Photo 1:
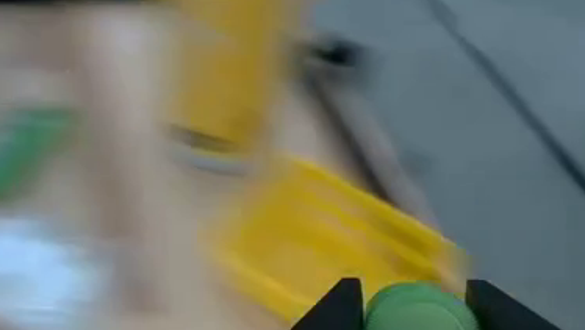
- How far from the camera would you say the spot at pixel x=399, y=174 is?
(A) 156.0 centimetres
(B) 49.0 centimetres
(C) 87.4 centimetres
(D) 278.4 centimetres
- (B)
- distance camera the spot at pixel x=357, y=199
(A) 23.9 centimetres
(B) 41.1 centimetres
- (B)
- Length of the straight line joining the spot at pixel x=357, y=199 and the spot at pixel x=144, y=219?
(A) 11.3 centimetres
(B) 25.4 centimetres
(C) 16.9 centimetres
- (C)
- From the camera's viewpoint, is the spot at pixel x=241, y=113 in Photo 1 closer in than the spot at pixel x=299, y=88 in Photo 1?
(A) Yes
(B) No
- (A)
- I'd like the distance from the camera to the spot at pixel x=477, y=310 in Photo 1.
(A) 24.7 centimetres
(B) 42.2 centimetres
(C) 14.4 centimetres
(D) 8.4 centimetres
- (D)
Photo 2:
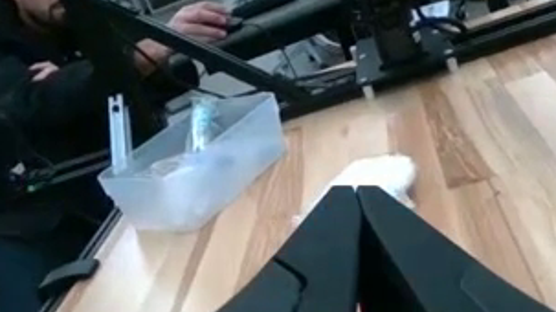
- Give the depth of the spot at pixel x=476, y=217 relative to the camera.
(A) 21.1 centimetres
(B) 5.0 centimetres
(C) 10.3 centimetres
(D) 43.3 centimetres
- (D)
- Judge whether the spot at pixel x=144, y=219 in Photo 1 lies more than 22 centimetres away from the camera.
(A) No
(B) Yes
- (B)
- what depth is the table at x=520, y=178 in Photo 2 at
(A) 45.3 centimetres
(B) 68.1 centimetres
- (A)
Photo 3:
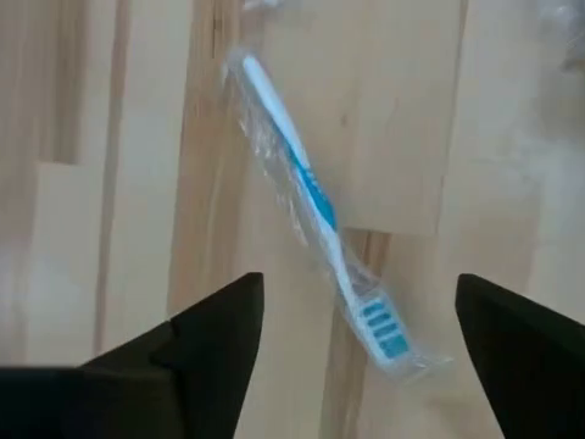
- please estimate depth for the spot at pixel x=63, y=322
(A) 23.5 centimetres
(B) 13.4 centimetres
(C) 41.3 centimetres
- (A)
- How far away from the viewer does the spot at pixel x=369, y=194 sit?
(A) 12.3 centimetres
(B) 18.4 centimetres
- (B)
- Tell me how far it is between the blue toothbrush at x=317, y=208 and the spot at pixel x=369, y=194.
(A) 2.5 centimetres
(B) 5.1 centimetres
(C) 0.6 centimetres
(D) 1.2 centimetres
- (A)
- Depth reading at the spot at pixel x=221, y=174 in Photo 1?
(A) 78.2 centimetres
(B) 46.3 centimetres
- (B)
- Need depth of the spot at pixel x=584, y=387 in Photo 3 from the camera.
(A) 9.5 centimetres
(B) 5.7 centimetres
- (B)
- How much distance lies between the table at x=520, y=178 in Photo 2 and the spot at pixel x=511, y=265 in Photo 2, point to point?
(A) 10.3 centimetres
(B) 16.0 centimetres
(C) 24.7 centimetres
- (A)
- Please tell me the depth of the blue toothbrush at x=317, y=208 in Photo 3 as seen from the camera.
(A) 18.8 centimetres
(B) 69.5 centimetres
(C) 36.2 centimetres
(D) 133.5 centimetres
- (A)
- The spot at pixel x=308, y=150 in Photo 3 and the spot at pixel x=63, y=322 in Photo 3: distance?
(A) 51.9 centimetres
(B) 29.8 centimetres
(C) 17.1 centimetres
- (C)
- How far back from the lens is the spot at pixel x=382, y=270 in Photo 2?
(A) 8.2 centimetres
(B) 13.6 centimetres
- (A)
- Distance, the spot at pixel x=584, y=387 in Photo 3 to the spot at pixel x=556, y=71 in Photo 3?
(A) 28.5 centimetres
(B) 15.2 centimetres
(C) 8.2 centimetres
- (B)
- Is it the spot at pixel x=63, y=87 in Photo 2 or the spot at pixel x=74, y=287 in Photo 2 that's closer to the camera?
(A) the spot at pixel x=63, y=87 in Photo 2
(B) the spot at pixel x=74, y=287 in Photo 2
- (B)
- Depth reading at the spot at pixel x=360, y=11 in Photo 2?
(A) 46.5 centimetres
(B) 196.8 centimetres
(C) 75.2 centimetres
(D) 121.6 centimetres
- (C)
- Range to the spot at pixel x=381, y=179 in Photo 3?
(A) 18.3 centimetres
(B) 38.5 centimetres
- (A)
